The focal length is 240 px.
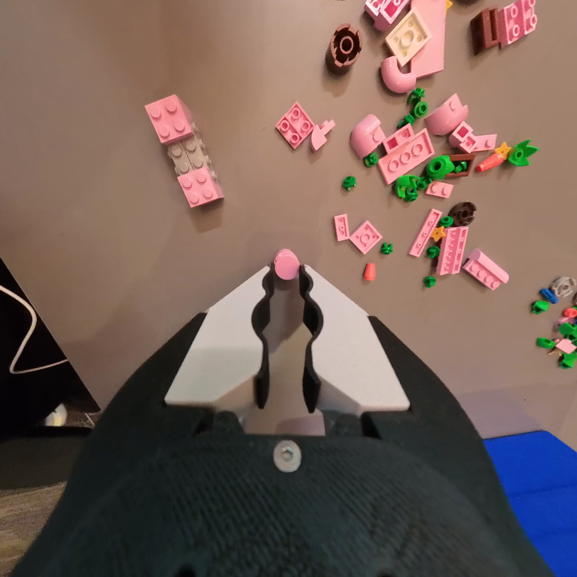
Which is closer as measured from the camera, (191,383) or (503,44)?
(191,383)

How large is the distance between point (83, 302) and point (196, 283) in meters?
0.077

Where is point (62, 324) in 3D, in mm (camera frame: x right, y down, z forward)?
(-159, 25, 170)

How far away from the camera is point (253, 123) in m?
0.137

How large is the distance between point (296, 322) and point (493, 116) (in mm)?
179

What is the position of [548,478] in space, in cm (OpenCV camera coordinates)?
(22.3, 16.3, 20.8)

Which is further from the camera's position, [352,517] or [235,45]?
[235,45]

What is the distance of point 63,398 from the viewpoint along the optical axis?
0.254 metres

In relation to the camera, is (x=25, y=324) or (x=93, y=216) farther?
(x=25, y=324)

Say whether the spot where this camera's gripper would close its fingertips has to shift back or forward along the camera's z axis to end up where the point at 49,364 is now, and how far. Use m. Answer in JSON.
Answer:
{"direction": "forward", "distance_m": 0.053}

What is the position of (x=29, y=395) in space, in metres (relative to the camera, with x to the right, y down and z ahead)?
(-0.223, 0.092, 0.209)

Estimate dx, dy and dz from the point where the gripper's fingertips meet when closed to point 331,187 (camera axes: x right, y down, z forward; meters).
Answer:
(0.027, -0.049, 0.000)

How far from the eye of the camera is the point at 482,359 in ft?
0.698

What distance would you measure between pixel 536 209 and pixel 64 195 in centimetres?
30.4

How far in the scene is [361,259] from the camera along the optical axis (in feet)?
0.561

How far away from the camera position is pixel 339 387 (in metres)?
0.067

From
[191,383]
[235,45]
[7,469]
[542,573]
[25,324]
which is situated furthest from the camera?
[7,469]

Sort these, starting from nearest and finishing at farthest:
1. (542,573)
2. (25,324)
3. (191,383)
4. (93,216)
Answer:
(542,573), (191,383), (93,216), (25,324)

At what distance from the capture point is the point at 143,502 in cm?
4.3

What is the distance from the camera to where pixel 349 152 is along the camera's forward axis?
0.146 metres

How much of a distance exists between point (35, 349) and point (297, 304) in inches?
8.09

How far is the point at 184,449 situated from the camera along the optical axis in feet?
0.166

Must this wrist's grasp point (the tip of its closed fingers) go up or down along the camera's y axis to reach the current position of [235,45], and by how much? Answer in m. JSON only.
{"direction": "up", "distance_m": 0.110}

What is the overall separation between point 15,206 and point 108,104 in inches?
3.24

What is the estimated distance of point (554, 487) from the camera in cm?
20.1

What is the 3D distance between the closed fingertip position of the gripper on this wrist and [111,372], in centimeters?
16.2

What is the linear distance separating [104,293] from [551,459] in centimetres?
40.2
